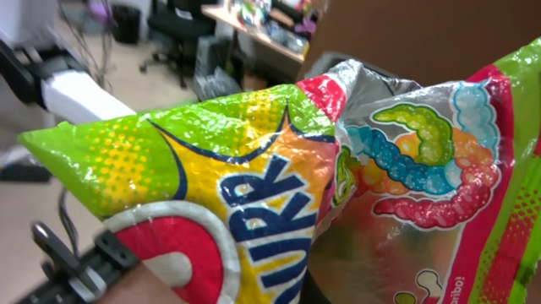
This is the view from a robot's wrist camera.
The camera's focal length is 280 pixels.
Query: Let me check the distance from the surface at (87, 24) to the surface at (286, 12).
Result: about 2.06 metres
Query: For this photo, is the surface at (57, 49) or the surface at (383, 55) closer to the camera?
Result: the surface at (57, 49)
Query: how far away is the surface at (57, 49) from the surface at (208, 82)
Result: about 1.75 metres
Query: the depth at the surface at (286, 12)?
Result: about 1.97 metres
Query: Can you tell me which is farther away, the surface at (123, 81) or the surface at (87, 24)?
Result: the surface at (87, 24)
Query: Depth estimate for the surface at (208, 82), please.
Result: about 2.13 metres
